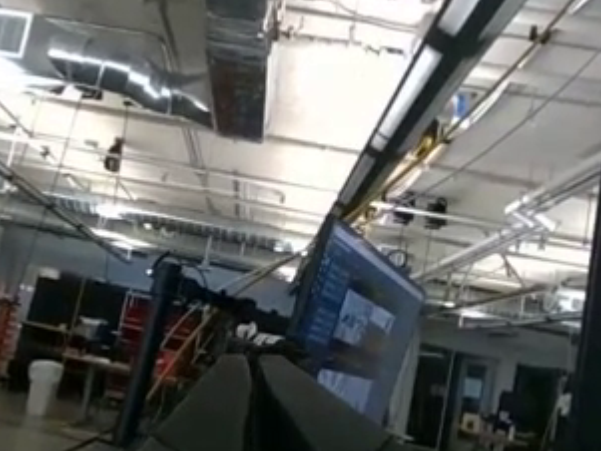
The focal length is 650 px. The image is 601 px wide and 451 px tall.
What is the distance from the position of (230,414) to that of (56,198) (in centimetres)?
594.8

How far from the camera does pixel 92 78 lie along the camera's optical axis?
3667mm

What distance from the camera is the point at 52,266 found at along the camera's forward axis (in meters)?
5.571

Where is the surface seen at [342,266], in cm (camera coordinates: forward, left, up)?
(120.2, -7.1, -7.6)

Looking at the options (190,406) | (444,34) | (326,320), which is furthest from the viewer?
(444,34)

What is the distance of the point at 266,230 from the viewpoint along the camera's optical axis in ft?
18.691

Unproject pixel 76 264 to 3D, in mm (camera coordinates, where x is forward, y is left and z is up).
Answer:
(5628, 2030, -347)

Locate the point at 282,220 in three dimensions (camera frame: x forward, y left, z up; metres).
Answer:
(5.720, 0.179, 0.039)

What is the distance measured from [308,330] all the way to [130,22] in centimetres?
295.3

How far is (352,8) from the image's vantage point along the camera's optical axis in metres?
3.103

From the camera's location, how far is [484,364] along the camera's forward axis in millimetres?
5416

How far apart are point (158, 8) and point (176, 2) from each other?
155 millimetres

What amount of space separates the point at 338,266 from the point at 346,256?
0.029 meters

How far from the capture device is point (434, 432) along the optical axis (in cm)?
527.7

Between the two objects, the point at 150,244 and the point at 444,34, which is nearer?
the point at 444,34

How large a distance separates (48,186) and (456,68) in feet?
14.277

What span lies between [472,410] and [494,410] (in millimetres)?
168

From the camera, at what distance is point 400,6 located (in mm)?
3060

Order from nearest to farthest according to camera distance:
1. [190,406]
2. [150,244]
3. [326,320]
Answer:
[190,406] < [326,320] < [150,244]

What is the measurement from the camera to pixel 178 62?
3.912 m

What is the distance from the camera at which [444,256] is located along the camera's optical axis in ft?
17.955

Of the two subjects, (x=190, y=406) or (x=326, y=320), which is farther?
(x=326, y=320)
